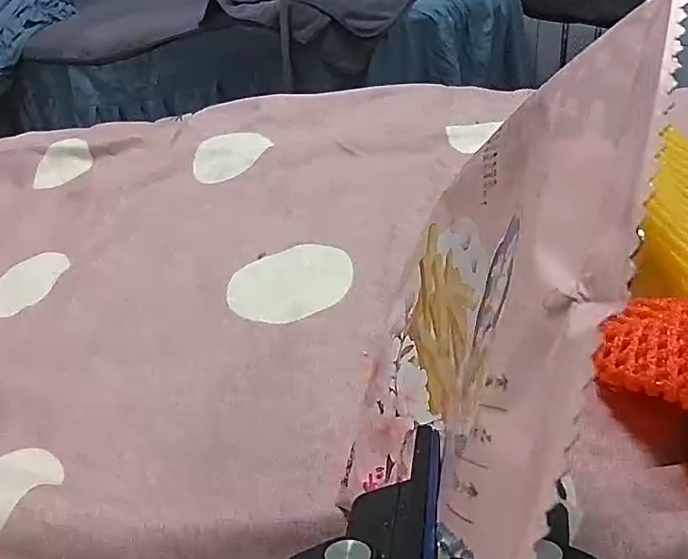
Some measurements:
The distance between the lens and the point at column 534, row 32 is 125.3 cm.
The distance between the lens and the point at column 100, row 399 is 26.2 cm.
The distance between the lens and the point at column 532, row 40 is 126.5 cm.
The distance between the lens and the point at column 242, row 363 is 26.4 cm.
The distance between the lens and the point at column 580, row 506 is 15.4 cm.
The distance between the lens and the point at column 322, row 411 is 23.0 cm.
